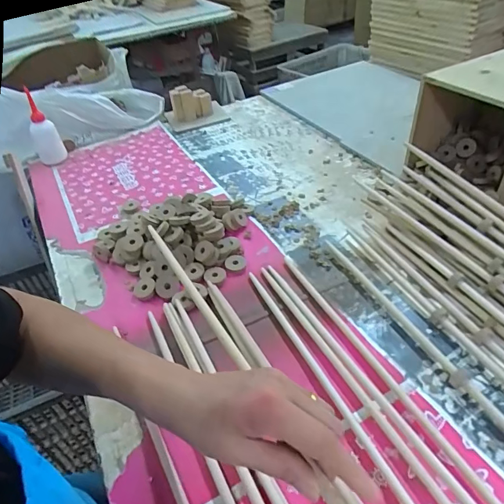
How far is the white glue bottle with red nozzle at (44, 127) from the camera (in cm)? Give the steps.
Endpoints: (24, 87), (60, 163)
Physical size ≈ 20.5 cm
Size in the image = √((60 - 24)² + (163 - 87)²) = 84 px
Focal length ≈ 400 px
Distance = focal length · physical size / size in the image = 400 · 20.5 / 84 = 97.6 cm
